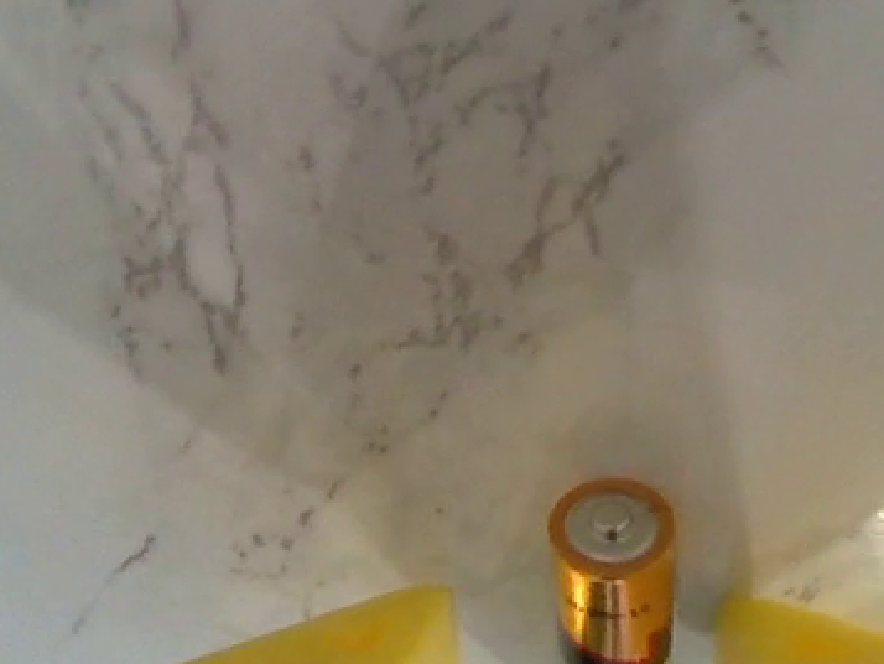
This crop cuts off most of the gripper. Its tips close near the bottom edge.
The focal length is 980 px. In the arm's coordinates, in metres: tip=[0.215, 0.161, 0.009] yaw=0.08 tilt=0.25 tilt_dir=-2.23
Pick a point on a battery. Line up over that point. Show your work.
Battery: pixel (612, 528)
Where the gripper would land: (592, 639)
Gap right in the image ≈ 0.003 m
Gap up in the image ≈ 0.019 m
Image right, in the arm's axes = (cos(yaw), sin(yaw)) = (cos(0.08), sin(0.08)) = (0.997, 0.080)
Image up, in the arm's axes = (-sin(yaw), cos(yaw)) = (-0.080, 0.997)
Move = gap right × image right + gap up × image up = 0.003 × (0.997, 0.080) + 0.019 × (-0.080, 0.997) = (0.001, 0.019) m
New position = tip + move = (0.215, 0.161) + (0.001, 0.019) = (0.216, 0.180) m
Length of the move = √(0.001² + 0.019²) = 0.019 m
Lined up to begin with (within 0.02 m)? 0.019 < 0.02, so yes
